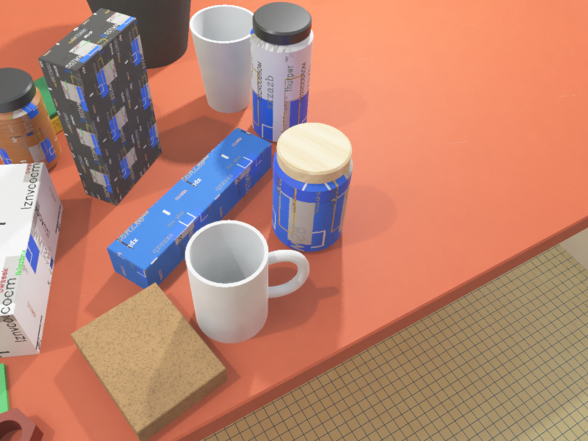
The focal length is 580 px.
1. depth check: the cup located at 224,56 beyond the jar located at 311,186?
yes
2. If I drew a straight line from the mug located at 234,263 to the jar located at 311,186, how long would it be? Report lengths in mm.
100 millimeters
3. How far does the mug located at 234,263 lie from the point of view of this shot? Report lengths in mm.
522 millimeters
